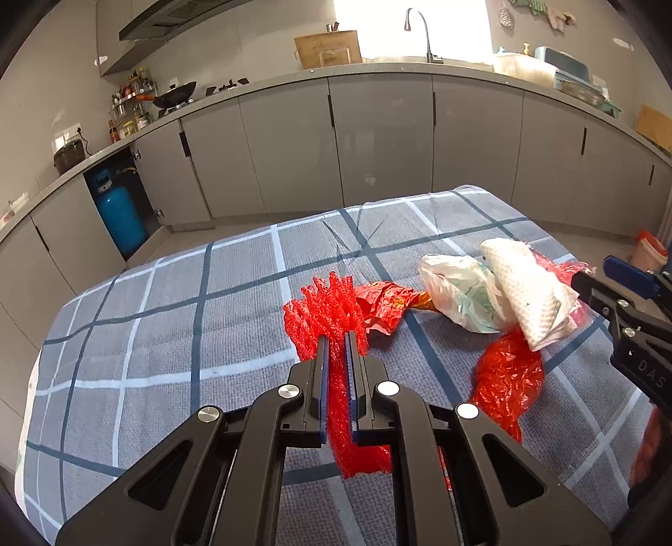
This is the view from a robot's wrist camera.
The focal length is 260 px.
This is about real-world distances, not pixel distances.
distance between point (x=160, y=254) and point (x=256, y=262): 1504 millimeters
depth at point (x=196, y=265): 336 millimeters
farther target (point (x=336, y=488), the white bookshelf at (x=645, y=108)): White bookshelf not found
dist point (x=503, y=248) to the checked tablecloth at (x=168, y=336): 341 millimeters
